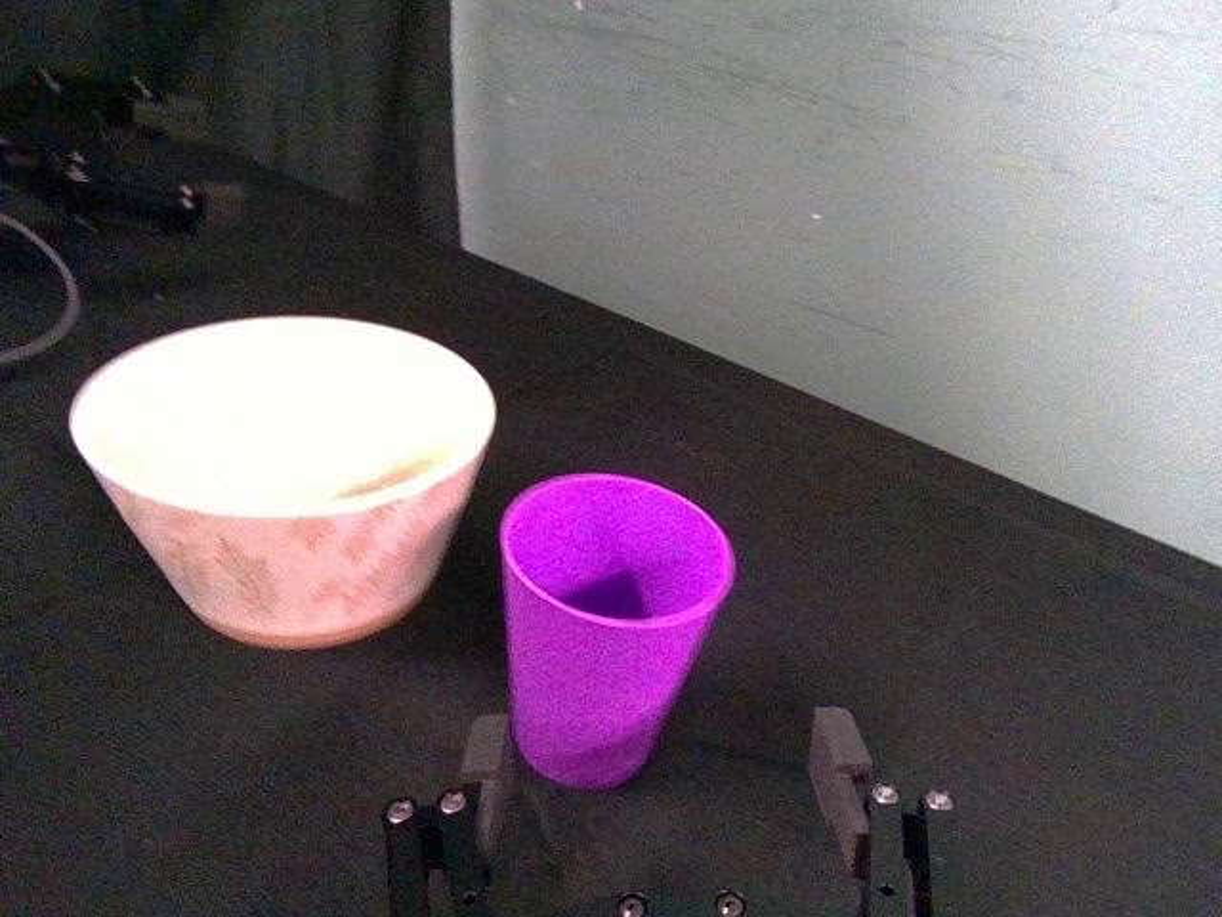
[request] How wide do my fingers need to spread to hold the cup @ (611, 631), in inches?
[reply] 2
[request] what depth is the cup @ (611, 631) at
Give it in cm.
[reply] 18
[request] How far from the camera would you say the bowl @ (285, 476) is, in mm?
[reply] 320
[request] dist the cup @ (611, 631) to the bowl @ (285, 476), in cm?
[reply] 20
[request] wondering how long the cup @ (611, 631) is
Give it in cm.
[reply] 10
